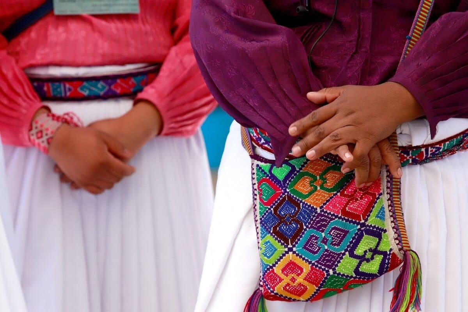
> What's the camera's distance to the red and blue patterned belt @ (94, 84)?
About 1758 mm
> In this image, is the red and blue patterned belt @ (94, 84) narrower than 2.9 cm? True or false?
False
